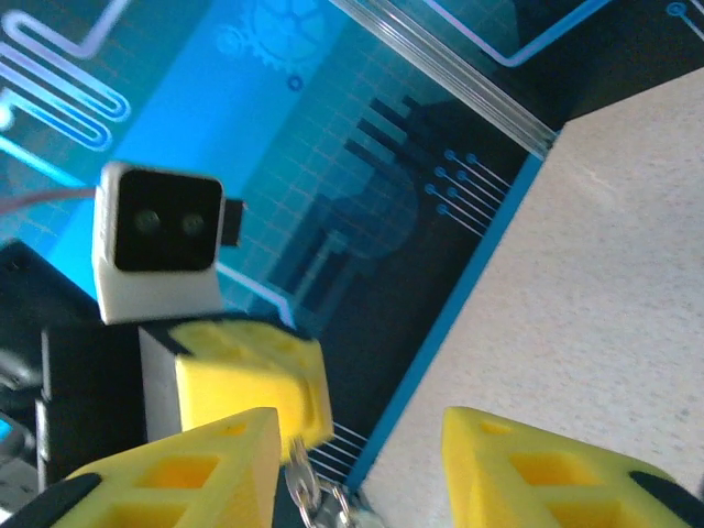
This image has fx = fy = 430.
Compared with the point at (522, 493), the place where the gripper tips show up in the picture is higher.
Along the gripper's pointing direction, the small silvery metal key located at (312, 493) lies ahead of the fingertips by 1.6 centimeters.
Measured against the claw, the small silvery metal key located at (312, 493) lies left.
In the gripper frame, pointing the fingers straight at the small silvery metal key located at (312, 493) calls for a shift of 1.3 centimeters left and 4.3 centimeters down.
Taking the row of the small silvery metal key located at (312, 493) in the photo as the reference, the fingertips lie above it.
